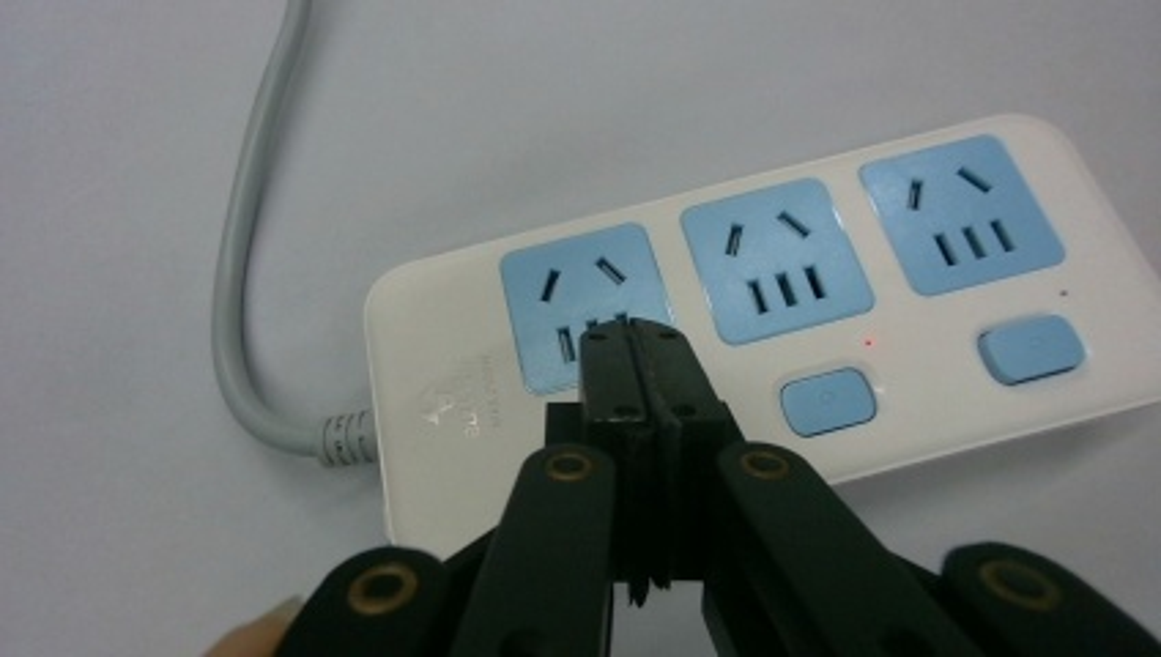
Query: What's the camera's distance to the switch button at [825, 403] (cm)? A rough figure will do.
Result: 12 centimetres
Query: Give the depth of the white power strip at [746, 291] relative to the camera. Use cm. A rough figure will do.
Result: 13 centimetres
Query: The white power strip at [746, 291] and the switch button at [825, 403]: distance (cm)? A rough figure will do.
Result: 3 centimetres
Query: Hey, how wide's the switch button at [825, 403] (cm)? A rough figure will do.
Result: 1 centimetre
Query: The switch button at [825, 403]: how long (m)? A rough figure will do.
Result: 0.02 metres
